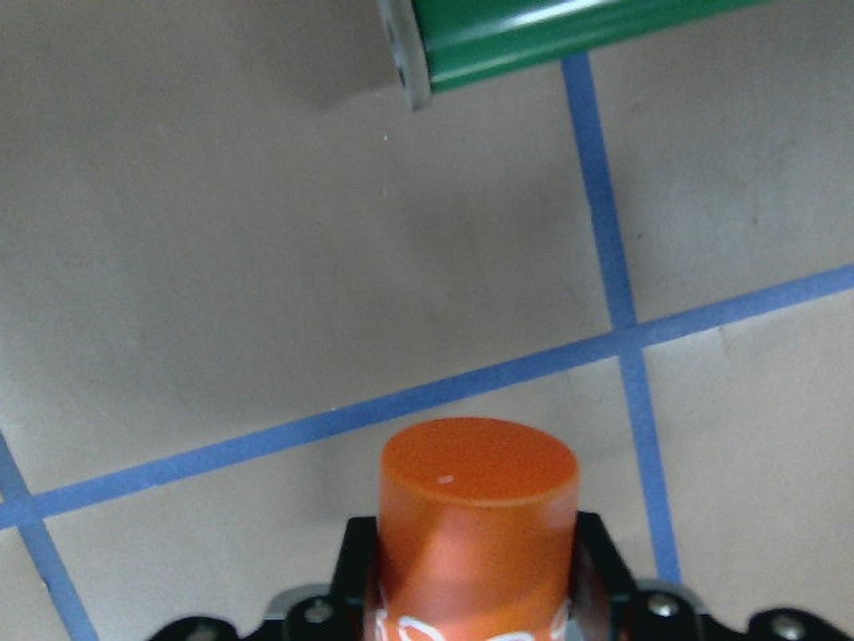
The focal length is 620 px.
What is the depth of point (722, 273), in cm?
24.0
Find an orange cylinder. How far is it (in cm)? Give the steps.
Position in the image: (478, 493)
Endpoints: (379, 528), (572, 532)
Span in the image = √((572 - 379)² + (532 - 528)²) = 193 px
True span ≈ 4.5 cm
Depth = focal length · true span / span in the image = 620 · 4.5 / 193 = 14.5 cm
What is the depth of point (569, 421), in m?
0.247
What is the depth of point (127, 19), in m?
0.198
